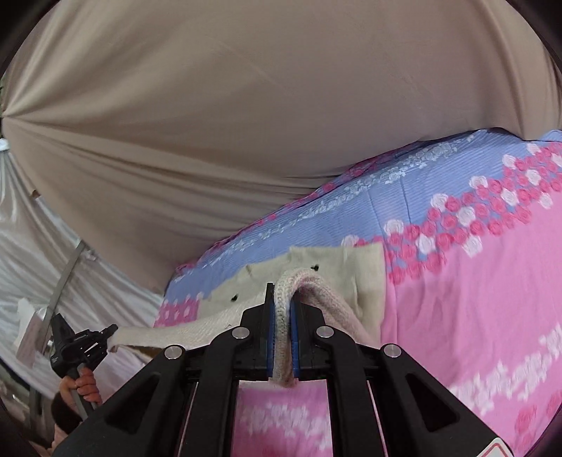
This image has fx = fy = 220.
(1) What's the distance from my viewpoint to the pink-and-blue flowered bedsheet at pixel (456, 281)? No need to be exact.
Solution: 9 in from the camera.
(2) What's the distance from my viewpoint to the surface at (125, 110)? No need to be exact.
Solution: 11 in from the camera.
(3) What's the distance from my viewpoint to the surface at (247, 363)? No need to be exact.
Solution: 3 in from the camera.
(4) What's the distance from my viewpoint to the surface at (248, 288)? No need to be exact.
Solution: 20 in from the camera.
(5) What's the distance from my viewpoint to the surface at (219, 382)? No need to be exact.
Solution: 2 in from the camera.
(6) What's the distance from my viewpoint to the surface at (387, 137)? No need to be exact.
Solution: 15 in from the camera.
